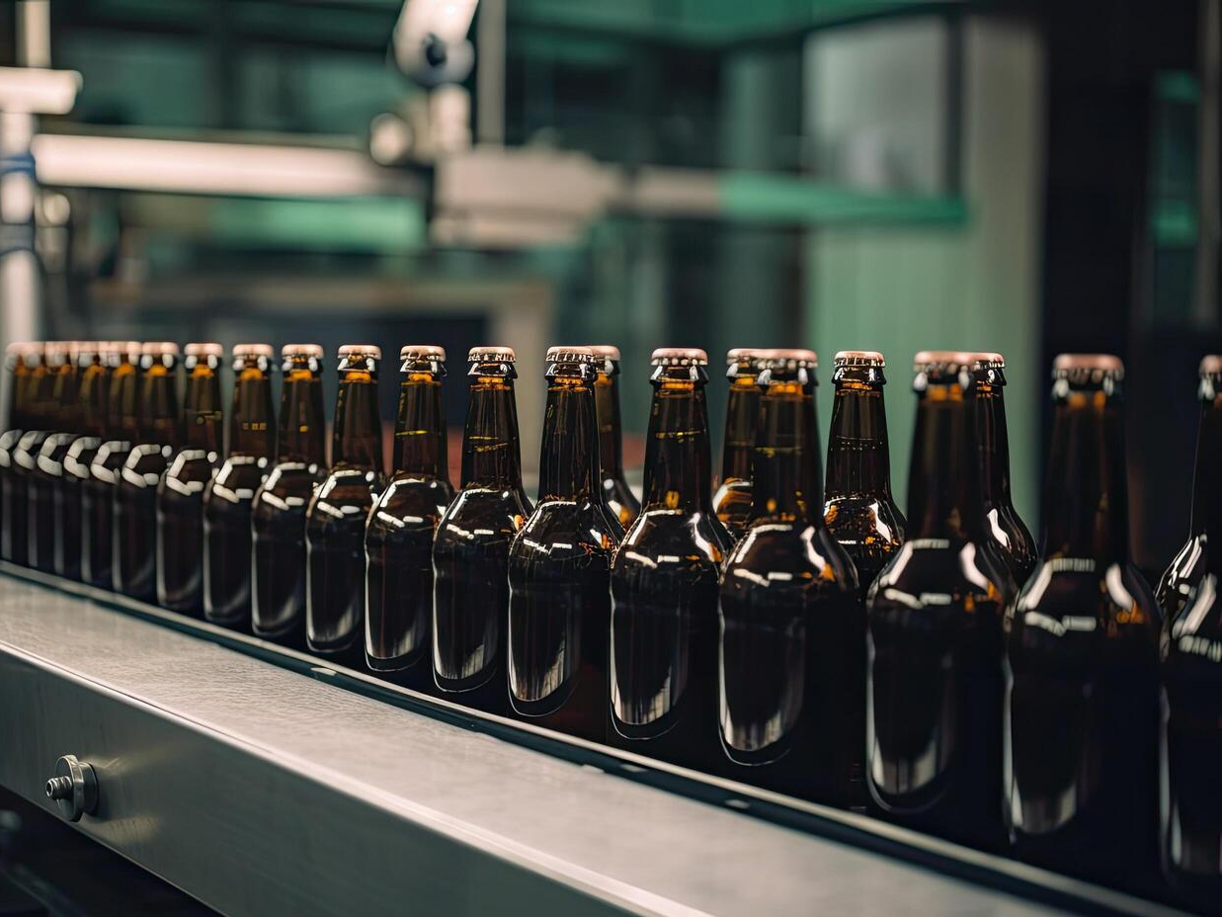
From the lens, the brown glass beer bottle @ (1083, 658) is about 1.06 m away.
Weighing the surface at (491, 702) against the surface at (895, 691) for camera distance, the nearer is the surface at (895, 691).
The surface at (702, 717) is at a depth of 1.23 m.
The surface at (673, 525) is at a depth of 1.26 m.
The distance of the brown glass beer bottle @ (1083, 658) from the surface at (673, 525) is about 0.26 m.
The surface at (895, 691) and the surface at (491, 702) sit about 0.31 m from each other.
